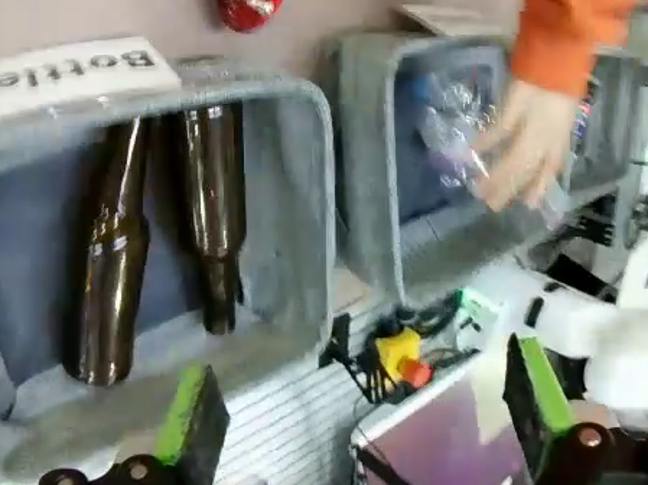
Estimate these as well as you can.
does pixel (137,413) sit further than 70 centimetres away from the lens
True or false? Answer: false
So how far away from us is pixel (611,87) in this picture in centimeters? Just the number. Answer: 77.4
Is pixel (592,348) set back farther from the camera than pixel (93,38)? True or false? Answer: true
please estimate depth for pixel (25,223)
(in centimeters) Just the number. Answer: 30.8
